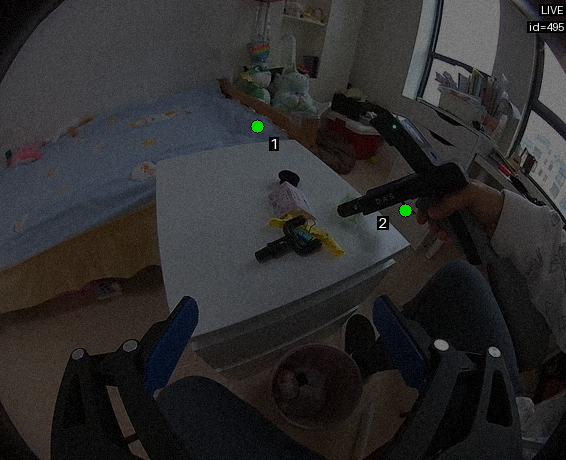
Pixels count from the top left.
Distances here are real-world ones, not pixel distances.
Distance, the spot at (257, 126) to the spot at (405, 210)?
827mm
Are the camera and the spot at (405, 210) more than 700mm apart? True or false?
true
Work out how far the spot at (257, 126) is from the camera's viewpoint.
631mm
